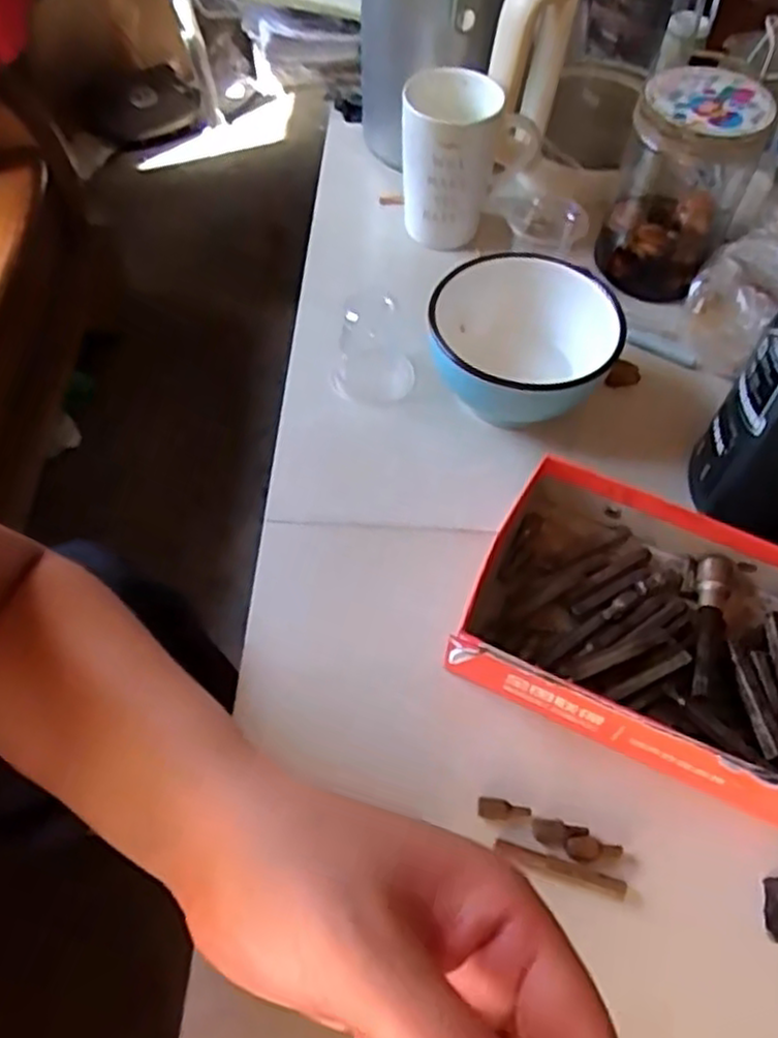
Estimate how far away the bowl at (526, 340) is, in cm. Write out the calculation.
Edges: (429, 339), (626, 339)
Physical span ≈ 15.0 cm
Apparent span = 626 - 429 = 197 px
Focal length ≈ 750 px
Distance = focal length * physical span / apparent span = 750 * 15.0 / 197 = 57.1 cm
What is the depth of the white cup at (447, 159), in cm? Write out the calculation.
Edges: (453, 67), (453, 250)
Physical span ≈ 16.1 cm
Apparent span = 250 - 67 = 183 px
Distance = focal length * physical span / apparent span = 750 * 16.1 / 183 = 66.0 cm
